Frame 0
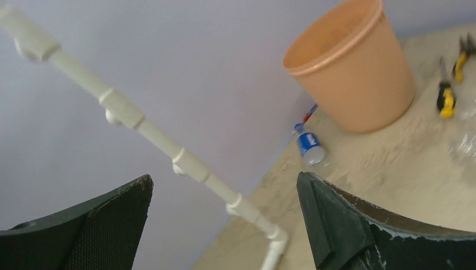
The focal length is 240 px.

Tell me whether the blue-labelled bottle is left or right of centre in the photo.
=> right
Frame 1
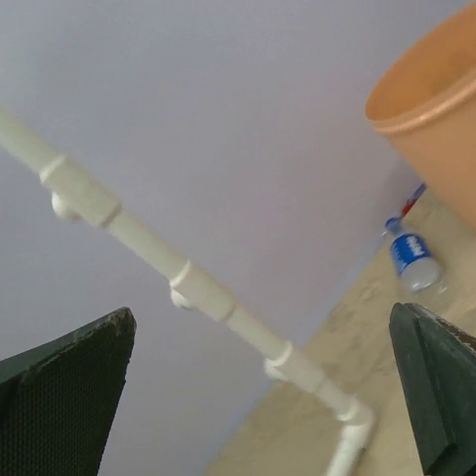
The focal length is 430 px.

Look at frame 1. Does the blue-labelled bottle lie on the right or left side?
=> right
